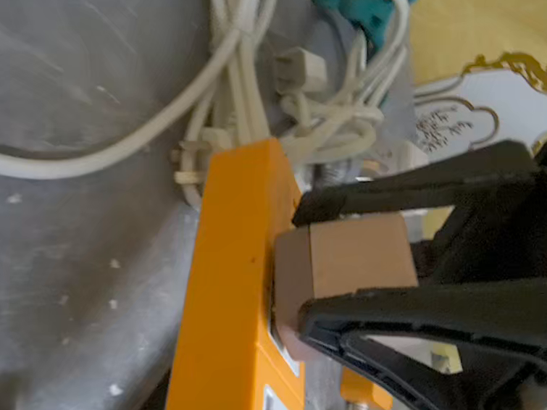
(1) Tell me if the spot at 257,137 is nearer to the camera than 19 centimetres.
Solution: No.
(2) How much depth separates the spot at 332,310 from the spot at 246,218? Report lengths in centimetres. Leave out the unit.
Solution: 3.0
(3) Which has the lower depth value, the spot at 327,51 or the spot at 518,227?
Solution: spot at 518,227
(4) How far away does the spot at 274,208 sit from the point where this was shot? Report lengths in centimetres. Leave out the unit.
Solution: 17.6
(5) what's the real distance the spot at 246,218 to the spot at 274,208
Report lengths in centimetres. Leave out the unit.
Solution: 1.3
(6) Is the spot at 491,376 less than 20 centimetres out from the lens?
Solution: Yes.
